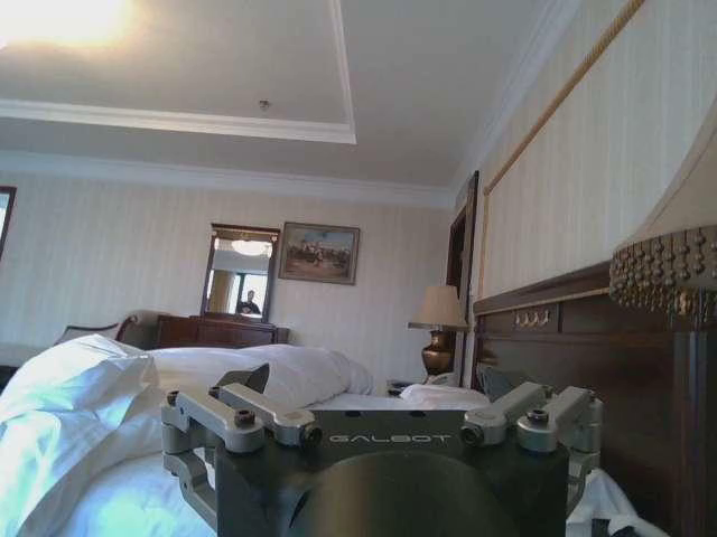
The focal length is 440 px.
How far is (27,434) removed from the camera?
2.830ft

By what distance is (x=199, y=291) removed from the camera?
4584 millimetres

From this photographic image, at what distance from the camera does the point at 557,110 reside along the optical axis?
5.924ft

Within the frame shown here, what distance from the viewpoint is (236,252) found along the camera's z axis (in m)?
4.583

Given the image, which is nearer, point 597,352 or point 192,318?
point 597,352

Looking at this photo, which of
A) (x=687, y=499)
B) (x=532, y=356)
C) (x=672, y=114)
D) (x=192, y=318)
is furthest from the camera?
(x=192, y=318)

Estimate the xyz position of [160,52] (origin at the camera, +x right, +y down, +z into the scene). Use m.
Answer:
(-1.274, -1.463, 2.886)

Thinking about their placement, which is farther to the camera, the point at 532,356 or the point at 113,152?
the point at 113,152

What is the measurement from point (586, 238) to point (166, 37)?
2.708 metres

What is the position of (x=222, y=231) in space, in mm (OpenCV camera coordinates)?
(-1370, -431, 4607)

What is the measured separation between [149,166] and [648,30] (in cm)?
473.9

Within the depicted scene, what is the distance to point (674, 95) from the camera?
101.8cm

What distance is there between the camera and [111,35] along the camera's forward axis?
2.763 metres

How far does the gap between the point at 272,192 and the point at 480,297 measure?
267.6 centimetres

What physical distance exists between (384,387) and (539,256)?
2.781 metres

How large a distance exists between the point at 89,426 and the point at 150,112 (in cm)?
352.6

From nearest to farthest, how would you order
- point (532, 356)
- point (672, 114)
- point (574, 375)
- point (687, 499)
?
point (687, 499) → point (672, 114) → point (574, 375) → point (532, 356)

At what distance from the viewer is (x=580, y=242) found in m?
1.449

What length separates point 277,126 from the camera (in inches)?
146.34

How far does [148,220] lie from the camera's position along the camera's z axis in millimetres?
4716

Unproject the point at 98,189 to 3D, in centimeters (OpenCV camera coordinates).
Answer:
(-280.3, -90.8, 479.3)

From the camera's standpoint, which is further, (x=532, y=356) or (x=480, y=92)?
(x=480, y=92)

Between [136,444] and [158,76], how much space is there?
2992 millimetres
